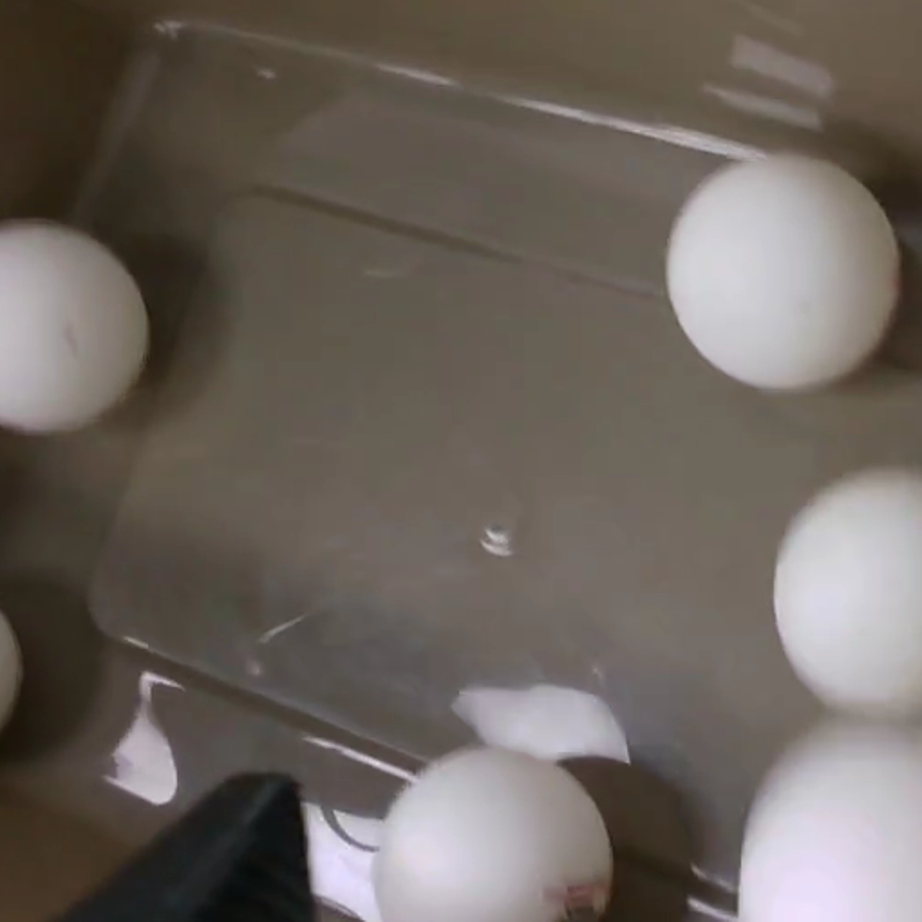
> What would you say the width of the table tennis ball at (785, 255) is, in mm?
Measured across, the table tennis ball at (785, 255) comes to 40 millimeters.
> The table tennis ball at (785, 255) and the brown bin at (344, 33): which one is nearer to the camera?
Comparing how far the table tennis ball at (785, 255) and the brown bin at (344, 33) are from the camera, the nearer is the table tennis ball.
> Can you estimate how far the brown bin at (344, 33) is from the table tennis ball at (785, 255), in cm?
Between the table tennis ball at (785, 255) and the brown bin at (344, 33), the distance is 12.9 centimeters.
